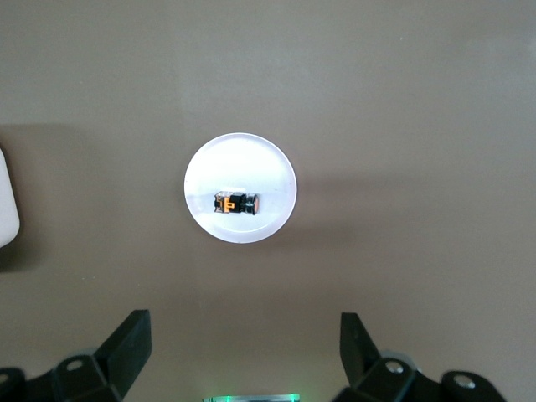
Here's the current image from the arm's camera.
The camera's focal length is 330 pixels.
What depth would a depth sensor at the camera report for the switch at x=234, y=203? 518 millimetres
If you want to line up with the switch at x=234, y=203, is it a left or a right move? Left
